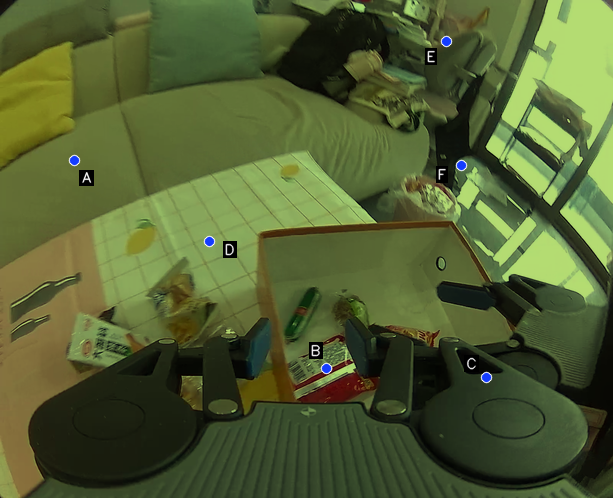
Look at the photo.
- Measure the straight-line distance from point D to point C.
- 44.1 centimeters.
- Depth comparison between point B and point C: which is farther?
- Point B.
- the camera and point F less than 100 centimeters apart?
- No.
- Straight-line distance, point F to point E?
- 109.6 centimeters.
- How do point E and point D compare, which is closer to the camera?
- Point D.
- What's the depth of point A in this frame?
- 51.5 centimeters.
